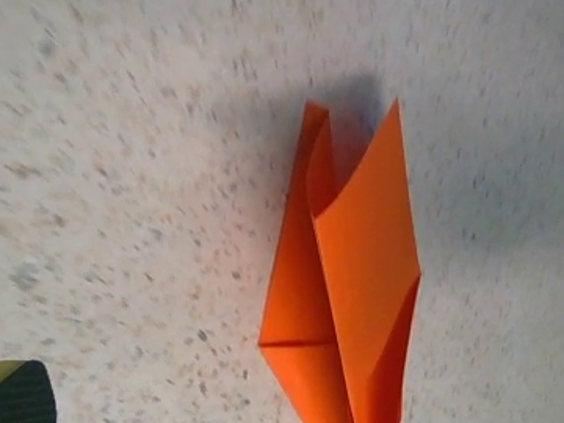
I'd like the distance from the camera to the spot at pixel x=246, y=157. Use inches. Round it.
10
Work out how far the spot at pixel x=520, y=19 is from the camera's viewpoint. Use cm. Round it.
37
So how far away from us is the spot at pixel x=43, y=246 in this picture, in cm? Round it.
20
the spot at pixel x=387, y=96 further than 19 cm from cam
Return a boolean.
true
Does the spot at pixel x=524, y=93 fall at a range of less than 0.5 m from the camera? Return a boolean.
true
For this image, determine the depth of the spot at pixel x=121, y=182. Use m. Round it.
0.21
